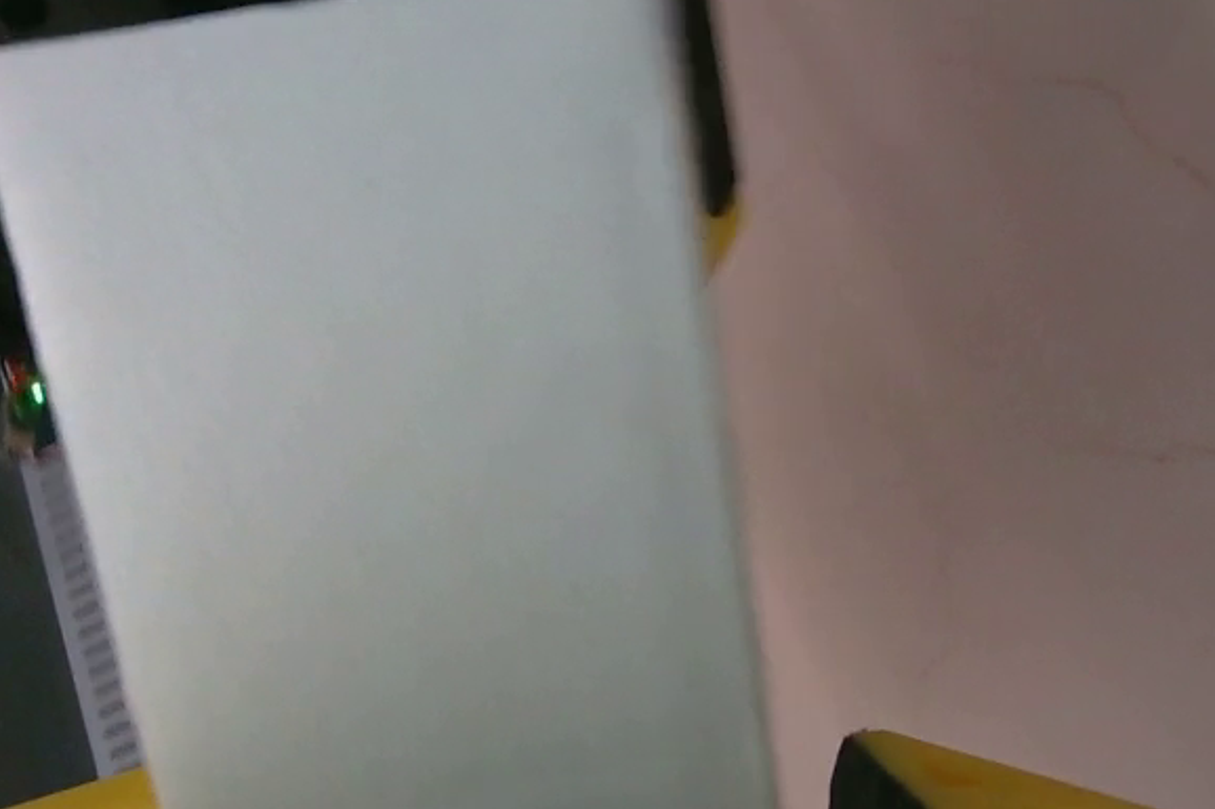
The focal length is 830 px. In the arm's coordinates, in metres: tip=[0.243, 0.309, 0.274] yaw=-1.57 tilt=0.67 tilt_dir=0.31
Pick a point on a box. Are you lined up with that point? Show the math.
Box: pixel (417, 515)
Going straight down, the gripper lands at: (592, 768)
Offset right in the image ≈ -0.001 m
Offset up in the image ≈ 0.024 m
Image right, in the arm's axes = (cos(yaw), sin(yaw)) = (cos(-1.57), sin(-1.57)) = (0.001, -1.000)
Image up, in the arm's axes = (-sin(yaw), cos(yaw)) = (1.000, 0.001)
Move = offset right × image right + offset up × image up = -0.001 × (0.001, -1.000) + 0.024 × (1.000, 0.001) = (0.024, 0.001) m
Goal = tip + move = (0.243, 0.309) + (0.024, 0.001) = (0.267, 0.310) m
Length of the move = √(0.024² + 0.001²) = 0.024 m
Lined up (within 0.02 m)? 0.024 ≥ 0.02, so no
